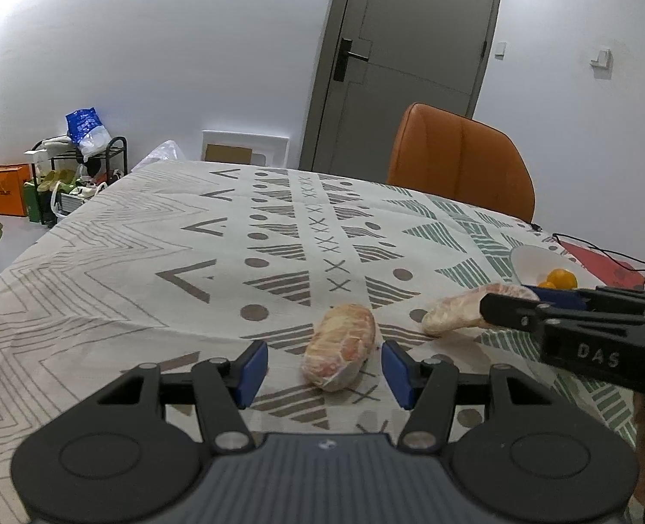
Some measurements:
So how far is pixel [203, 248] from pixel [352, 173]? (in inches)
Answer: approximately 60.8 in
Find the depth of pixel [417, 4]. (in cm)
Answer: approximately 120.4 cm
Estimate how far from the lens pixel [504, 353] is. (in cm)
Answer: approximately 21.4 cm
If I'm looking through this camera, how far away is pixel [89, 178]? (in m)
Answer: approximately 1.360 m
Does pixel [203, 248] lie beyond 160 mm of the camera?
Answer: yes
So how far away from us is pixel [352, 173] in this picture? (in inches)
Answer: approximately 66.9 in
